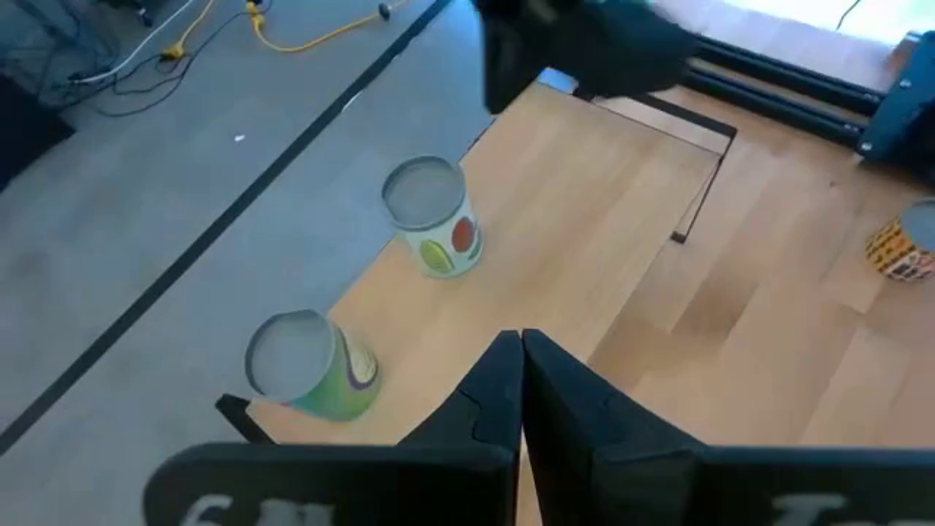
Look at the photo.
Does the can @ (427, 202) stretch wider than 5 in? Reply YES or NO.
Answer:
NO.
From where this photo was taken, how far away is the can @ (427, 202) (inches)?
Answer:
13.2
